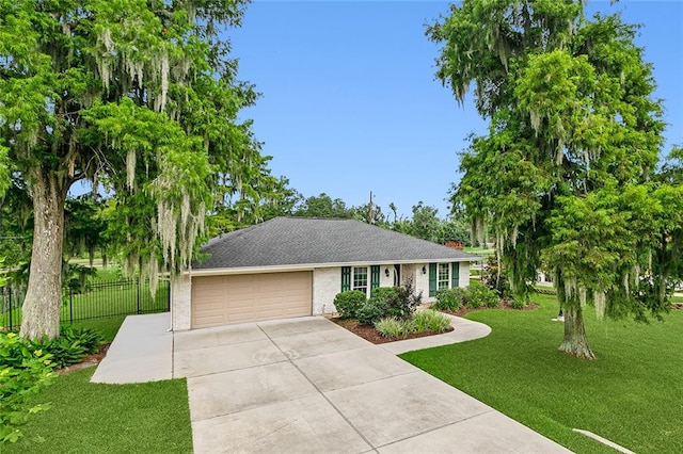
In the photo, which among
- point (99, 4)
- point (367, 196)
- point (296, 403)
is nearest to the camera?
point (296, 403)

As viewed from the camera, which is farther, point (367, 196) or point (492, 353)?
point (367, 196)

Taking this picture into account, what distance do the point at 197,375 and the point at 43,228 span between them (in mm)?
5332

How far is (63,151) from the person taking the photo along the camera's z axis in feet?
27.9

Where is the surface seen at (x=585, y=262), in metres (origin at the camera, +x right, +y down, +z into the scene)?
(4.34, 0.64, 6.04)

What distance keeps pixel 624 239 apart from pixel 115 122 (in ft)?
33.3

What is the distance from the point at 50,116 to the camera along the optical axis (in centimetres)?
686

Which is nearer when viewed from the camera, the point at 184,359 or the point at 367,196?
the point at 184,359

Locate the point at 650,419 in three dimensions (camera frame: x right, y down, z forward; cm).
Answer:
(509, 317, 559)

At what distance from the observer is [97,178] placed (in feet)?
28.6

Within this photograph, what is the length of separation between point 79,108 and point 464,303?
48.8ft

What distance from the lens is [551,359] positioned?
8320mm

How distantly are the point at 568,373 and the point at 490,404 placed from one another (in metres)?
2.78

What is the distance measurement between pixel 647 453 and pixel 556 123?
544cm

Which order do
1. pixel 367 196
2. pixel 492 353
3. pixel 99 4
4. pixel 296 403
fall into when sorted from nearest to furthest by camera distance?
pixel 296 403
pixel 99 4
pixel 492 353
pixel 367 196

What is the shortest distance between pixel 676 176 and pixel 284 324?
11.0 m

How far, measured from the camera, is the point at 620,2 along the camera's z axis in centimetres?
747

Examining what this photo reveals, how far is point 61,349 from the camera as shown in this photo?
26.5ft

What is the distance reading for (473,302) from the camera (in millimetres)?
14602

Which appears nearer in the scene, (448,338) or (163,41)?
(163,41)

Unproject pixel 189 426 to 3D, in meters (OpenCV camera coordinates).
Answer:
(-2.36, 3.11, 5.27)

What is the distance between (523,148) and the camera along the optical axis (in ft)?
23.7

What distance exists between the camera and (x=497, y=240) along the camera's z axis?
730cm
